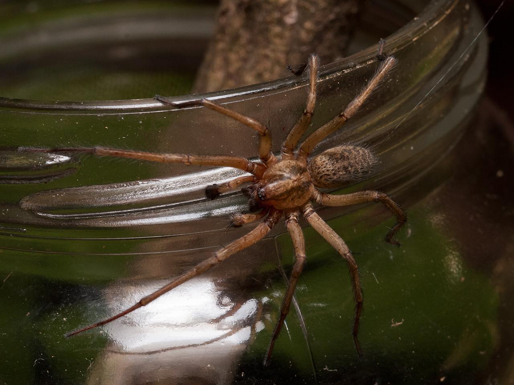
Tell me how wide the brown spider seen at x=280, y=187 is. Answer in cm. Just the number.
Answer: 3.2
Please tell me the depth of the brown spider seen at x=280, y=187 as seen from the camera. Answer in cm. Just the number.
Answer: 7.9
